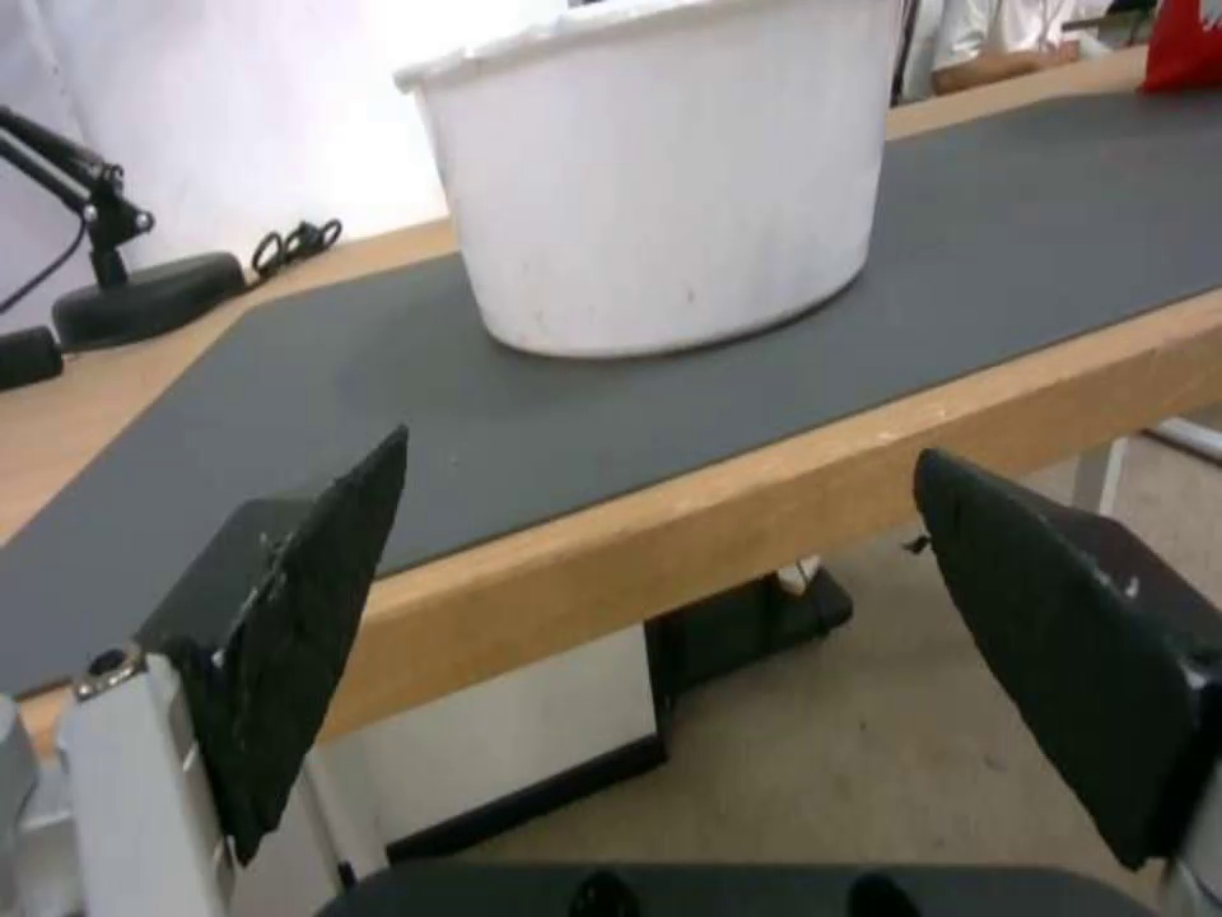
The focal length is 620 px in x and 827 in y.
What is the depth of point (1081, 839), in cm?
91.0
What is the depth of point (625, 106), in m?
0.208
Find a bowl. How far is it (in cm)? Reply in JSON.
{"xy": [661, 177], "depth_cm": 22.1}
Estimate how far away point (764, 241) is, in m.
0.246
